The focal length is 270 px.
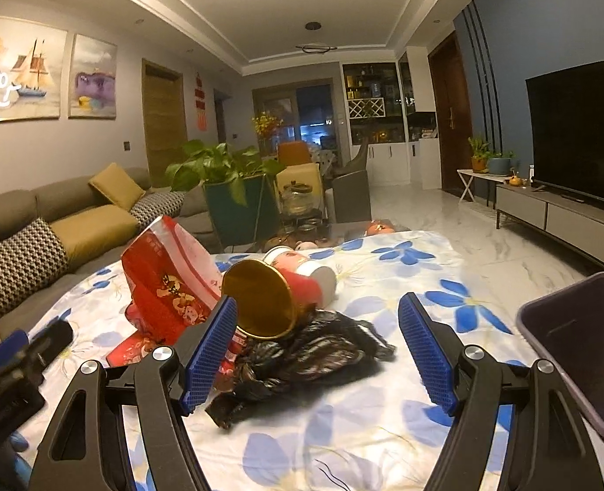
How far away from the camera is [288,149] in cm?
287.9

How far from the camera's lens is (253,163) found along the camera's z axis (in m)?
0.549

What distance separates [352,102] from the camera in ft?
13.693

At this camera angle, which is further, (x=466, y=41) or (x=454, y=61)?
(x=454, y=61)

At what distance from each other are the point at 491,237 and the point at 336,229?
1.443m

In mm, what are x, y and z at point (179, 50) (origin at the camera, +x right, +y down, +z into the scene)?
(-1570, -2376, 2478)

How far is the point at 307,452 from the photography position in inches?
5.60

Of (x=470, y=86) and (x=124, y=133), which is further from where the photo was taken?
(x=470, y=86)

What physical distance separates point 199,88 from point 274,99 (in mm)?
1524

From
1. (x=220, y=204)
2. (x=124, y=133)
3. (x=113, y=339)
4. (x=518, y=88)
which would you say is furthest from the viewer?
(x=124, y=133)

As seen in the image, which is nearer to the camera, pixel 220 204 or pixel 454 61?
pixel 220 204

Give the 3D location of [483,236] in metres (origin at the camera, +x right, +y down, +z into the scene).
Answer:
(1.383, -0.058, 1.741)

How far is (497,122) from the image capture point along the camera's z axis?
1.946m

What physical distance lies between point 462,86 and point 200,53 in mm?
3395

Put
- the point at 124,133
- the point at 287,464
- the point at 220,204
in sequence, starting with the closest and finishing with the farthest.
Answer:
1. the point at 287,464
2. the point at 220,204
3. the point at 124,133

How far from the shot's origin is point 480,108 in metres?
2.198

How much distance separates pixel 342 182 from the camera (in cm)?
190.8

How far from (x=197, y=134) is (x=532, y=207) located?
3.878m

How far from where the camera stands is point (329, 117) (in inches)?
171.82

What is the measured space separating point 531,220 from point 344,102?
148.30 inches

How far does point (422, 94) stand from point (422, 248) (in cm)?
414.0

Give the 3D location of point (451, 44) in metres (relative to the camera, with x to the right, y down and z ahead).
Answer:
(1.885, -2.566, 2.359)

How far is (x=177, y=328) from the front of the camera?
18.2 centimetres
